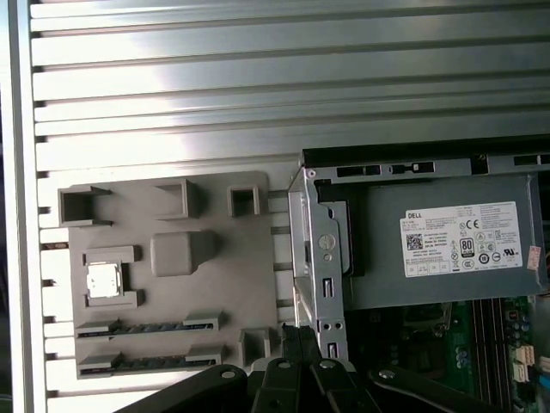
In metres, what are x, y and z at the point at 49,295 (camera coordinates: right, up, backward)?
(-0.248, -0.092, -0.369)

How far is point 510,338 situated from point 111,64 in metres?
0.524

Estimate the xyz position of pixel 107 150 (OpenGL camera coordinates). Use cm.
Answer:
(-18.6, 6.8, -37.7)

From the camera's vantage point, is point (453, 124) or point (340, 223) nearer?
point (340, 223)

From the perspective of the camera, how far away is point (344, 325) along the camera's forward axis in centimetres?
19.9

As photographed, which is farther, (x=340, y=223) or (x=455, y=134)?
(x=455, y=134)

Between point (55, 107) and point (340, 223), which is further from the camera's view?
point (55, 107)

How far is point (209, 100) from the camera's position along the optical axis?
380 millimetres

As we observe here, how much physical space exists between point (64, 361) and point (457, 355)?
1.384 feet

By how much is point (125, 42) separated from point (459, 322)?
47.7cm

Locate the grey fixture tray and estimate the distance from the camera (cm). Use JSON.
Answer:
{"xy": [214, 285], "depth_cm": 36.6}

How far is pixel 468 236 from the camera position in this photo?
218 millimetres

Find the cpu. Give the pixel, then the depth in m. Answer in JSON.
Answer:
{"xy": [102, 279], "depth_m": 0.351}

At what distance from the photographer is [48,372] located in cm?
36.6

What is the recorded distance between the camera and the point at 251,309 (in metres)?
0.366

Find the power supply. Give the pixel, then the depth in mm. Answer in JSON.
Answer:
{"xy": [448, 249], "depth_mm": 217}

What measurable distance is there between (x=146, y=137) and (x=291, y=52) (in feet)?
0.622

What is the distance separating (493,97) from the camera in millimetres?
385

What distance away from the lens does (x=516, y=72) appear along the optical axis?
1.267ft

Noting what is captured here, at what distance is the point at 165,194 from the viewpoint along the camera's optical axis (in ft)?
1.208
